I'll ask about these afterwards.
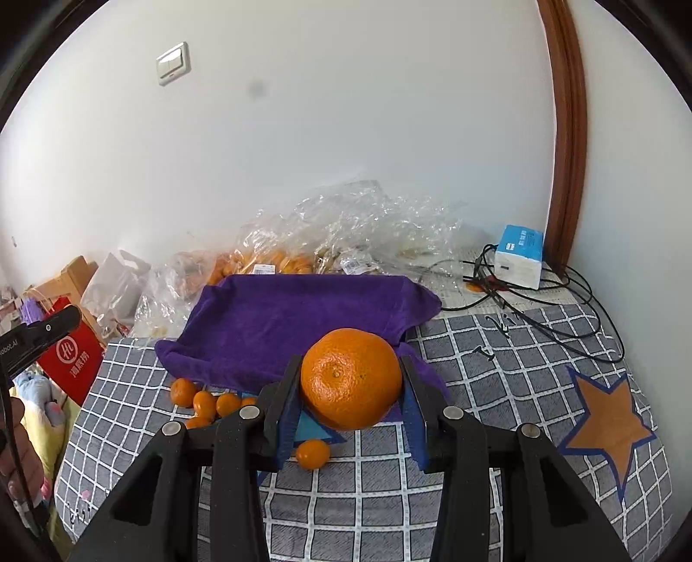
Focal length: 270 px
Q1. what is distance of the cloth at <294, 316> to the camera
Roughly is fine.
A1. Roughly 41 cm

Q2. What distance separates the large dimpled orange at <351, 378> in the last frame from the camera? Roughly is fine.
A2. Roughly 9 cm

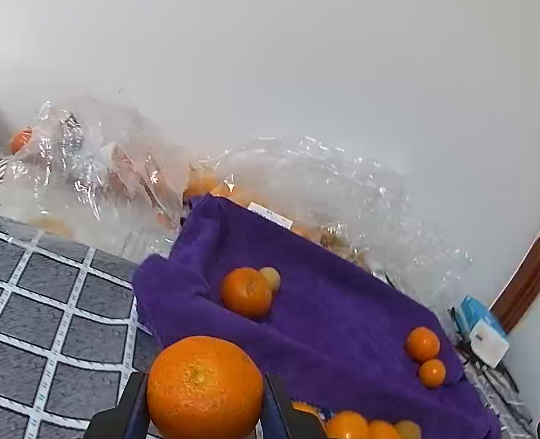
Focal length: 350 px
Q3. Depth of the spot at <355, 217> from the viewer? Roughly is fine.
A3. Roughly 51 cm

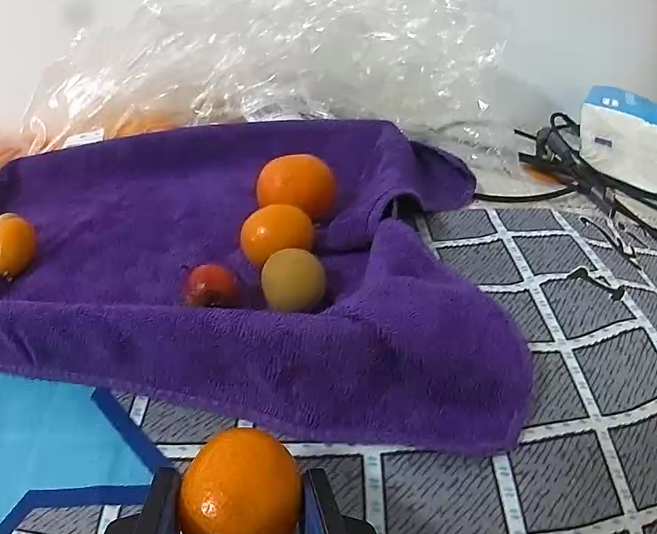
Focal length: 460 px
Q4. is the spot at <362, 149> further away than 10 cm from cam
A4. Yes

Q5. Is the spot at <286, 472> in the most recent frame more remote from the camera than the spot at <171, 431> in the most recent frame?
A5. No

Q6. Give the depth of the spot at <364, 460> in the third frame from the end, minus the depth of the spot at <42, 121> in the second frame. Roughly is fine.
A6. -6 cm

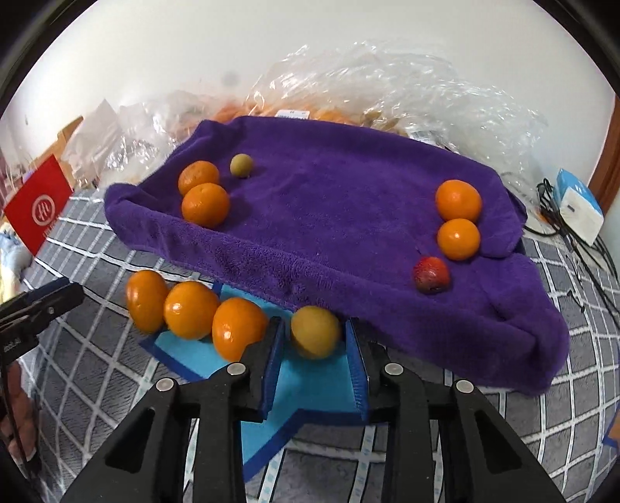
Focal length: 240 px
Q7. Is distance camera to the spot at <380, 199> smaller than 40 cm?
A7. Yes

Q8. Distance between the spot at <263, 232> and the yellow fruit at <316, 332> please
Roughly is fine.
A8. Roughly 9 cm

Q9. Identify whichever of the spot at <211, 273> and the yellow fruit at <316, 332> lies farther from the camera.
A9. The spot at <211, 273>

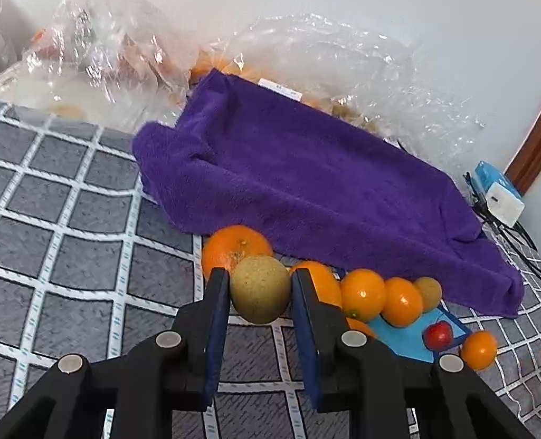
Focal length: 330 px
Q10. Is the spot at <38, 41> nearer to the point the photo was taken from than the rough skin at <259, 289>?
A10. No

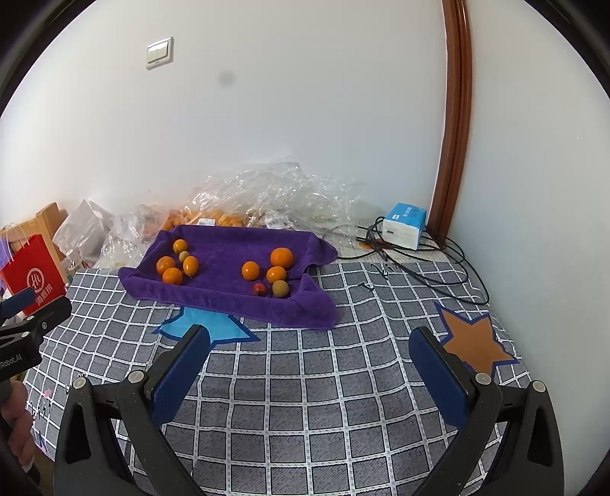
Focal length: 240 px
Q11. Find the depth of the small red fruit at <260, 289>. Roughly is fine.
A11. Roughly 36 cm

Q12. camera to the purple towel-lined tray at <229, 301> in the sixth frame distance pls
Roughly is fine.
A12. Roughly 33 cm

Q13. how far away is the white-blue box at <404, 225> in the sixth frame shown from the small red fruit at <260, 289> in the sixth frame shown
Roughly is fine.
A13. Roughly 34 cm

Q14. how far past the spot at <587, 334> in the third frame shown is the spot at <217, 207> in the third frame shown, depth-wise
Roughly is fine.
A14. Roughly 10 cm

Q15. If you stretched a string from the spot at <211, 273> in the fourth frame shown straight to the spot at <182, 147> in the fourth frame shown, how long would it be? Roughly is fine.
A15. Roughly 18 cm

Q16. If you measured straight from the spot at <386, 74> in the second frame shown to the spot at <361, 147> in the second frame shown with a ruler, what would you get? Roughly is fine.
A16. Roughly 13 cm

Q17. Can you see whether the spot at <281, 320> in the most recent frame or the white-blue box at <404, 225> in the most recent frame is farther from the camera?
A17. The white-blue box at <404, 225> in the most recent frame

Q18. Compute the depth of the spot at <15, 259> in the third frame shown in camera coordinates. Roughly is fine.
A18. Roughly 23 cm

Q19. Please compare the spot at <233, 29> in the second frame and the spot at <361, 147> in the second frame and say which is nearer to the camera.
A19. The spot at <233, 29> in the second frame

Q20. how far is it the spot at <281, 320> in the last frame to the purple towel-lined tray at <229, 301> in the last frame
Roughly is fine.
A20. Roughly 8 cm

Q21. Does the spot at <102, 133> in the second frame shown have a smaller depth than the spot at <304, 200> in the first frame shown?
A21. Yes

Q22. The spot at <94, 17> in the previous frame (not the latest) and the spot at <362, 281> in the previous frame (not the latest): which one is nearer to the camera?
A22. The spot at <362, 281> in the previous frame (not the latest)

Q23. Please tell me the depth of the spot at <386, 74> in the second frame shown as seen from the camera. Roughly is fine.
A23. Roughly 49 cm

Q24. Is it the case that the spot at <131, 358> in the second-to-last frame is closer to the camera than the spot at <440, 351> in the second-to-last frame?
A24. Yes

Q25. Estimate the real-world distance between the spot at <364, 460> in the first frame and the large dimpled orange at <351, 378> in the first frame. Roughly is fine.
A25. Roughly 19 cm

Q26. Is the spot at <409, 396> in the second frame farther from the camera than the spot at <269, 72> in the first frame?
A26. No

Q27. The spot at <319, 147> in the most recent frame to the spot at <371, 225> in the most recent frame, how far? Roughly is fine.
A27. Roughly 24 cm

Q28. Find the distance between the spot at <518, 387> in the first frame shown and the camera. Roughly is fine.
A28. Roughly 25 cm

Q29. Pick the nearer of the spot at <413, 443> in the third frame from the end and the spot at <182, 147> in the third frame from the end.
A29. The spot at <413, 443> in the third frame from the end

